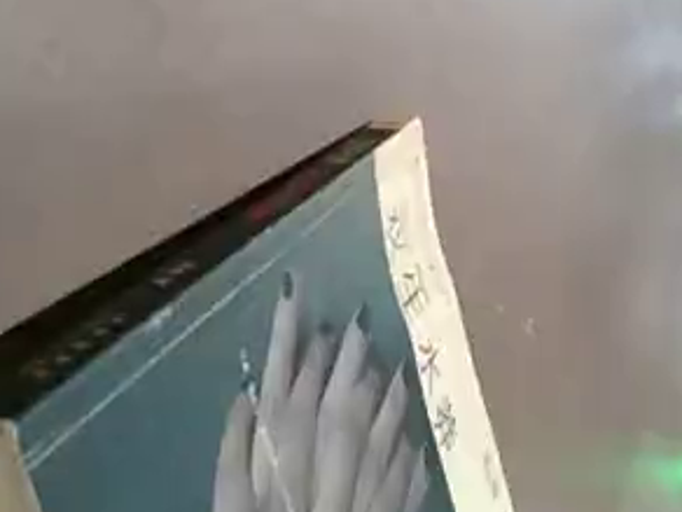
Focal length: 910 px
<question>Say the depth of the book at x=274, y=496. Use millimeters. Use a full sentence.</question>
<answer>The book at x=274, y=496 appears at a camera distance of 189 mm.</answer>
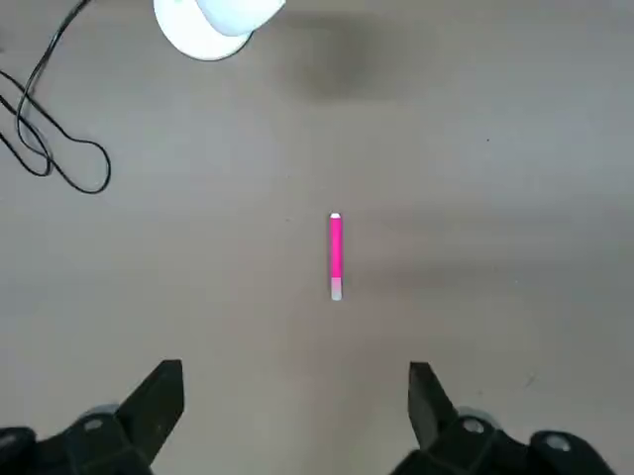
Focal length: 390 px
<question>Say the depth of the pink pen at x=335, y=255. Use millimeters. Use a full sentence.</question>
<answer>The pink pen at x=335, y=255 appears at a camera distance of 583 mm.</answer>
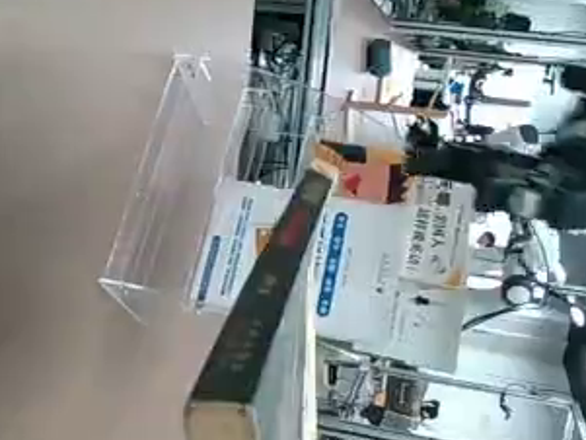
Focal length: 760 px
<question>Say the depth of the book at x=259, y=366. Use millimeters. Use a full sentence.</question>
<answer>The book at x=259, y=366 appears at a camera distance of 128 mm.</answer>
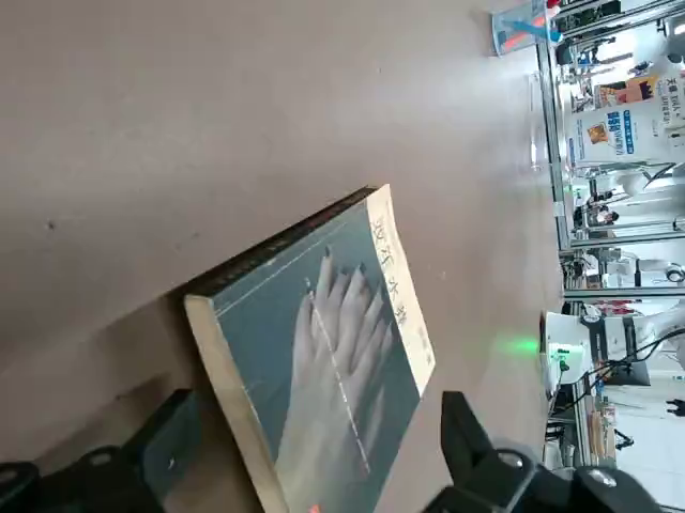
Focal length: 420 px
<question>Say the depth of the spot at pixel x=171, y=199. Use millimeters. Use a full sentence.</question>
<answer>The spot at pixel x=171, y=199 appears at a camera distance of 174 mm.</answer>
